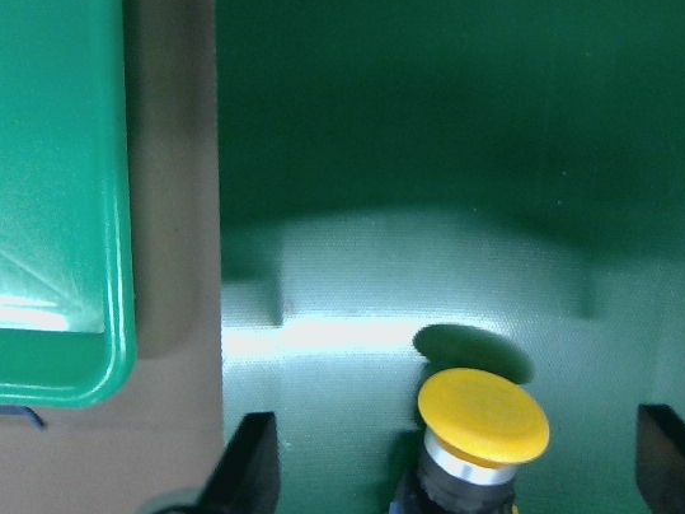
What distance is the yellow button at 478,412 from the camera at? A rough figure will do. Approximately 17 cm.
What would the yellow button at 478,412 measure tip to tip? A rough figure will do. Approximately 4 cm.
